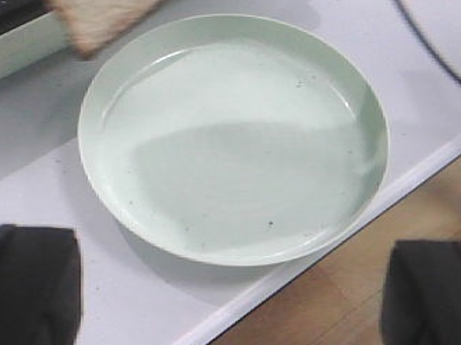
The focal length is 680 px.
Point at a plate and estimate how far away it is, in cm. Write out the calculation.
Pixel: (234, 137)
Opposite edges: (78, 140), (387, 140)
Apparent size = 387 - 78 = 309 px
Physical size ≈ 18.3 cm
Distance from the camera = focal length × physical size / apparent size = 680 × 18.3 / 309 = 40.3 cm
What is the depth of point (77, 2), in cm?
27.5
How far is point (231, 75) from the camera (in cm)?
45.0
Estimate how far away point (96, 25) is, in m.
0.275
